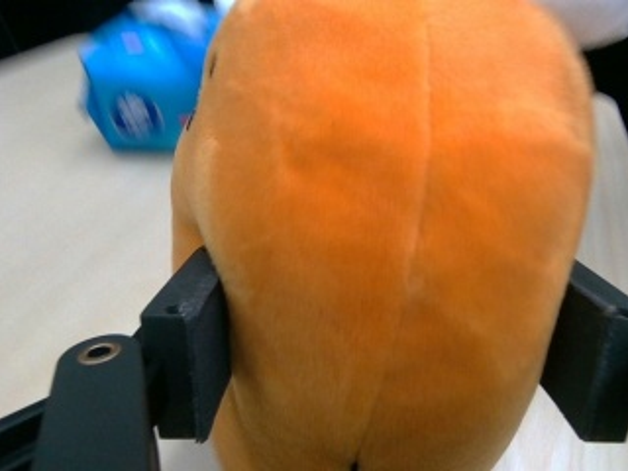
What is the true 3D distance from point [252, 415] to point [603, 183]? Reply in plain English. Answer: Approximately 28.1 cm.
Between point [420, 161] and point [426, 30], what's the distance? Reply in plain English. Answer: My estimate is 2.0 cm.
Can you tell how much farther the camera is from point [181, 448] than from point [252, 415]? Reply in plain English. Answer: Point [181, 448] is farther by 7.5 cm.
